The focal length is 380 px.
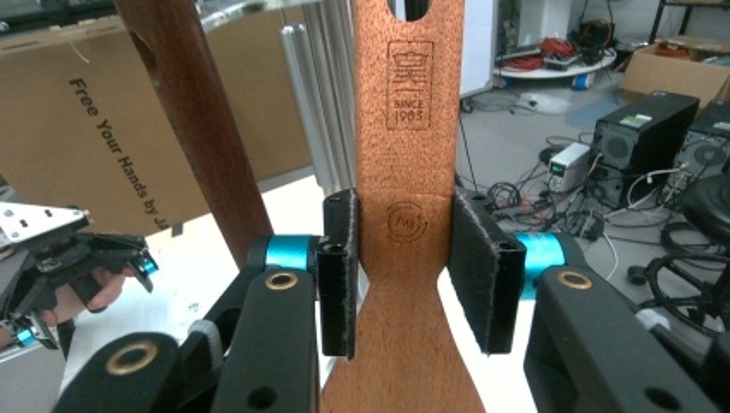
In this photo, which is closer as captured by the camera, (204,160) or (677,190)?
(204,160)

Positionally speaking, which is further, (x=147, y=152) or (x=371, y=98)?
(x=147, y=152)

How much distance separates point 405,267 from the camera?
0.10m

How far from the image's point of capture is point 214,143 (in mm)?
110

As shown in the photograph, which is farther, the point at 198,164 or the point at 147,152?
the point at 147,152

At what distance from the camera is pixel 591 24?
2651mm

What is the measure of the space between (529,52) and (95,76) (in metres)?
2.50

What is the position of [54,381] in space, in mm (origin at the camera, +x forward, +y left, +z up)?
(1205, 1009, -569)

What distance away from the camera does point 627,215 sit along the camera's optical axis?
58.12 inches

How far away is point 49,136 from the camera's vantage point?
117.8 cm

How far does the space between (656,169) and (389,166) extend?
1794mm

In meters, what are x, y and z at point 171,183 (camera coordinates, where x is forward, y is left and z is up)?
(1.430, 0.745, 0.087)

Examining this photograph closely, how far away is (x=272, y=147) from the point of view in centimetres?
203.4

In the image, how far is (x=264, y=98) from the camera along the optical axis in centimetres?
188.9

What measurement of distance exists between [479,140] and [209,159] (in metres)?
2.19

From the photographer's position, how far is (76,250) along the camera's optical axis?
41.8 cm

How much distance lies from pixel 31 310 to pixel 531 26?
3.01 m

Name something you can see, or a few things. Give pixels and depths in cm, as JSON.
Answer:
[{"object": "dark wooden handle", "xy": [195, 129], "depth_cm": 10.5}, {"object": "light wooden spatula", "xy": [408, 172], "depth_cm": 9.3}]
